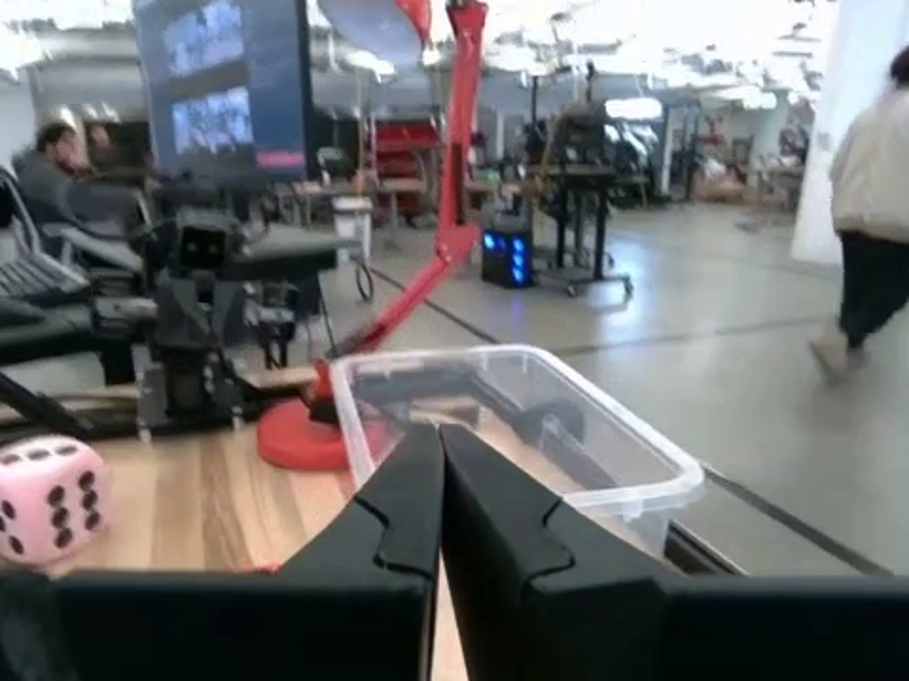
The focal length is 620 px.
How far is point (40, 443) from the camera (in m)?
0.535
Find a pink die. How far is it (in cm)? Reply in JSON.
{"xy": [40, 483], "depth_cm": 48.7}
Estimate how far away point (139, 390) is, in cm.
78.9
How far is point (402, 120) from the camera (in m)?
5.298
